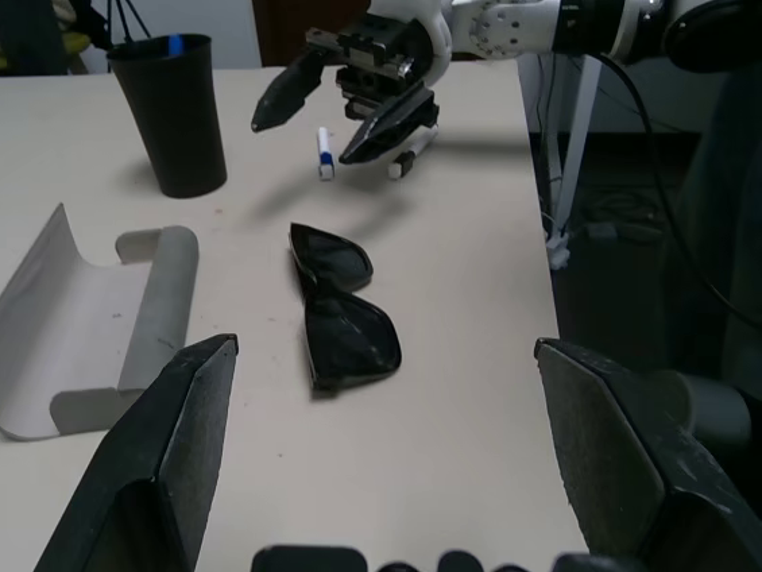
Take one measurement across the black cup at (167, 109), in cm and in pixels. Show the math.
Real size ≈ 13.0 cm
Opposite edges: (158, 37), (178, 197)
Size in the image = sqrt((178 - 158)^2 + (197 - 37)^2) = 161 px
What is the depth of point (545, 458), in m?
0.22
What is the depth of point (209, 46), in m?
0.40
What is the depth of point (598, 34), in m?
0.34
